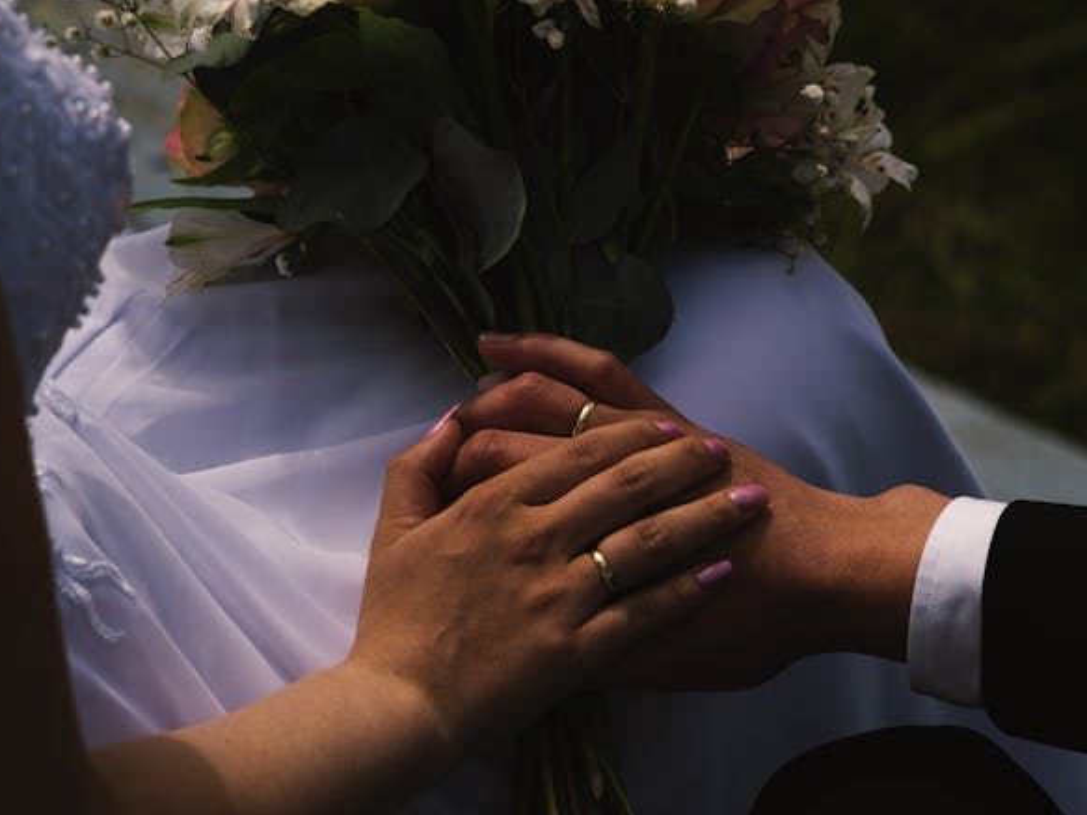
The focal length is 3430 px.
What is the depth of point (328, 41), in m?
1.257
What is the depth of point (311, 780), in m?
1.085
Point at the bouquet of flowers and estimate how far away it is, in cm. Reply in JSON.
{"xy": [497, 75], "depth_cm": 128.1}
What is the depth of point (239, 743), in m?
1.085
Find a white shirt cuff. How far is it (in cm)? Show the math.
Position in the image: (952, 601)
Opposite edges: (939, 696), (965, 499)
Size in the image = sqrt((965 - 939)**2 + (696 - 499)**2) = 199 px
Real size ~ 7.2 cm
Depth = focal length * real size / size in the image = 3430 * 7.2 / 199 = 124.1 cm
